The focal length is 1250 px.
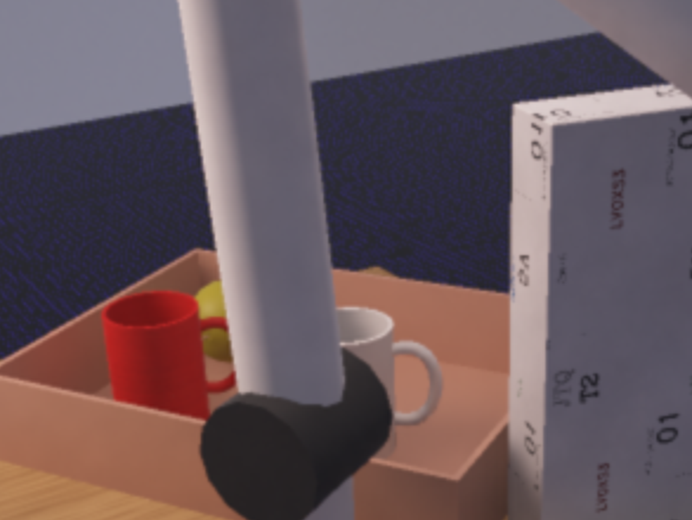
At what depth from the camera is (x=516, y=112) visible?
0.755 meters

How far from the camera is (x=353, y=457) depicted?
70.1 cm

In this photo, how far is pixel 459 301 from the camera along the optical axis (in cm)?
107.6

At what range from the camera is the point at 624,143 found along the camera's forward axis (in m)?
0.727

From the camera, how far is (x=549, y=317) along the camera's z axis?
2.463 ft
